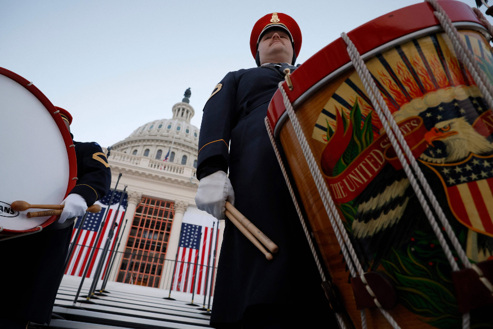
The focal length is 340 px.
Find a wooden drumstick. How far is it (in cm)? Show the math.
Position in the image: (59, 212)
Edge pixels: (27, 215), (100, 208)
Size in pixels = sqrt((100 - 27)^2 + (215 - 208)^2) = 73 px
True size ≈ 29.7 cm
Distance from the camera = focal length * true size / size in pixels = 340 * 29.7 / 73 = 138.3 cm
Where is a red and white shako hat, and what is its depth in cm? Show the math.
Position in the image: (278, 23)
Edge pixels: (250, 35), (301, 30)
Size in pixels = sqrt((301 - 250)^2 + (35 - 30)^2) = 51 px
True size ≈ 30.2 cm
Distance from the camera = focal length * true size / size in pixels = 340 * 30.2 / 51 = 201.3 cm
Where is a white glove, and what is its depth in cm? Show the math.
Position in the image: (214, 194)
Edge pixels: (212, 215), (218, 170)
Size in pixels = sqrt((218 - 212)^2 + (215 - 170)^2) = 45 px
True size ≈ 15.2 cm
Distance from the camera = focal length * true size / size in pixels = 340 * 15.2 / 45 = 114.8 cm
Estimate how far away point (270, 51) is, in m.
1.739
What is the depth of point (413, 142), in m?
0.709
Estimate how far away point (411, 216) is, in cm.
69.8
